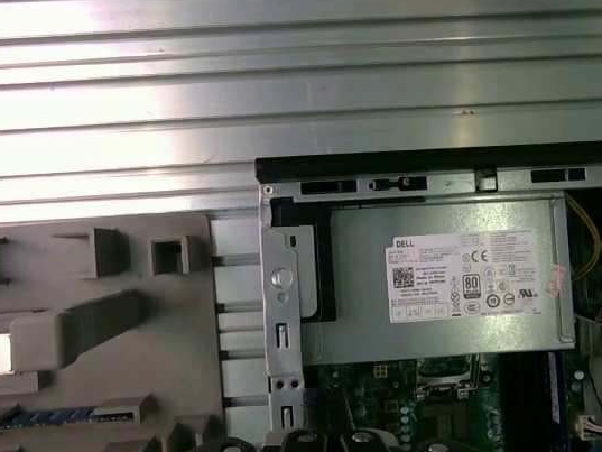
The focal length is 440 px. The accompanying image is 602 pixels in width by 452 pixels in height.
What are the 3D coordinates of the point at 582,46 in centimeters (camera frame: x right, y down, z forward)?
(24.9, -15.9, 39.1)

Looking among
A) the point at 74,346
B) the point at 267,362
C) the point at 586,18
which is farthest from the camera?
the point at 586,18

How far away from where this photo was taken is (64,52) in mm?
385

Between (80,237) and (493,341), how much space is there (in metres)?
0.311

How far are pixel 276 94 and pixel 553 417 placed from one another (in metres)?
0.344

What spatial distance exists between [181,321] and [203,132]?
0.162 metres

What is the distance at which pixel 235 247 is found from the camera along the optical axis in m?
0.379

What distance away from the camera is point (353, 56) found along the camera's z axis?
38.8 centimetres

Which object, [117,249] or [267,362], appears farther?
[117,249]

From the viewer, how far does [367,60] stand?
388mm

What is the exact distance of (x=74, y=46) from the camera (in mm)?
385

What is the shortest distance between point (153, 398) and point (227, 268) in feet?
0.407

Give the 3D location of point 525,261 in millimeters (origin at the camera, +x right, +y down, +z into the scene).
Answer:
(113, 18, 222)

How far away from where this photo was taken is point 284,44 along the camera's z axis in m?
0.388

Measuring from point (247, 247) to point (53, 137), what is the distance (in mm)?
194

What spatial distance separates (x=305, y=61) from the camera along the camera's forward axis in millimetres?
387

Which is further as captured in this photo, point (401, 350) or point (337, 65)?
point (337, 65)

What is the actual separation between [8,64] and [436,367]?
1.466 feet

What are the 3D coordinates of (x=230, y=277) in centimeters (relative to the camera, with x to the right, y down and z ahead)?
(-6.0, 4.4, 37.7)

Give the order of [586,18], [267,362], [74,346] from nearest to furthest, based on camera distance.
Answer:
[267,362]
[74,346]
[586,18]

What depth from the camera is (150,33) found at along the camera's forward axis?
0.387 metres

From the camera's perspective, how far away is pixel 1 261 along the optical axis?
0.369 meters

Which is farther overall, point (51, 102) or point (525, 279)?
point (51, 102)
